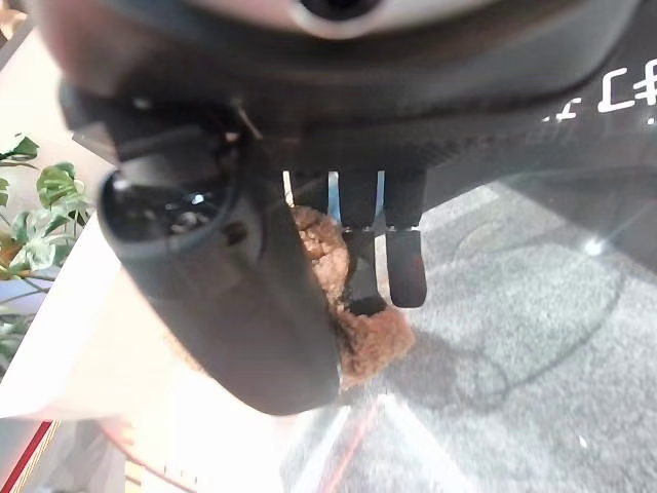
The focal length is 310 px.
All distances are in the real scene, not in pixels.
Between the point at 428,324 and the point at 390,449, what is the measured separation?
0.638ft

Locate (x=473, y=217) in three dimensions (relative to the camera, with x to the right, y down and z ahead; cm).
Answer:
(25.9, -7.1, 54.6)

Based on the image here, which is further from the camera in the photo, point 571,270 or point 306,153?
point 571,270

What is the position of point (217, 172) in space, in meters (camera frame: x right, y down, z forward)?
(-0.020, -0.015, 0.055)

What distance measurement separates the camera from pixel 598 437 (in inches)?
12.83

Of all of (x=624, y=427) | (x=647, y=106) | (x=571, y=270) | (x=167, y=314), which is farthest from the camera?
(x=571, y=270)

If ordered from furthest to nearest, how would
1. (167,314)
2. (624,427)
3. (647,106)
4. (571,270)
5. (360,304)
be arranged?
(571,270) > (624,427) > (647,106) > (360,304) > (167,314)

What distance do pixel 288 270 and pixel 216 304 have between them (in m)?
0.016

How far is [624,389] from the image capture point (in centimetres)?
32.9

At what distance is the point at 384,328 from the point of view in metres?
0.101

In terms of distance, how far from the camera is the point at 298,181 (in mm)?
101

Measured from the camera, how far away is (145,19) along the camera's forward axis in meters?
0.041

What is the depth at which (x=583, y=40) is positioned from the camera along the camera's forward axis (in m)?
0.050

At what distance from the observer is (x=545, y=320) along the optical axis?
15.97 inches

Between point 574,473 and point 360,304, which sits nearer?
point 360,304

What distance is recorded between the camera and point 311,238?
99 millimetres

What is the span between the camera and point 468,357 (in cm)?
44.6

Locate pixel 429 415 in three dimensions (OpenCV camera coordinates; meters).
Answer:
(0.146, 0.225, 0.441)

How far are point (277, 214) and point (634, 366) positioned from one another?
1.495ft

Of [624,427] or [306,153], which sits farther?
[624,427]

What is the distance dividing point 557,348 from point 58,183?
1.462 meters

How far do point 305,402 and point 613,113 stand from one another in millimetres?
197
